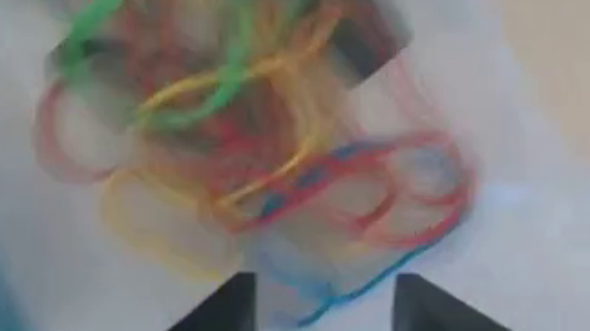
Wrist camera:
(1) Find the depth of the spot at pixel column 269, row 10. Round it.
Solution: 0.19 metres
(2) What's the range from the camera to the spot at pixel column 481, row 112? Round it.
Solution: 0.19 metres
(3) Please tell me the depth of the spot at pixel column 10, row 63 as seen from the camera. Round it.
Solution: 0.20 metres
(4) Is it more than 0.32 metres from the camera to the spot at pixel column 22, row 141?
Solution: no
(5) From this vantage point, how far off is the spot at pixel column 72, row 154? Round it.
Solution: 0.20 metres
(6) How far is the spot at pixel column 426, row 224 from where the picture was taken? Round it.
Solution: 0.20 metres
(7) Quick one: depth of the spot at pixel column 21, row 138? Round it.
Solution: 0.20 metres
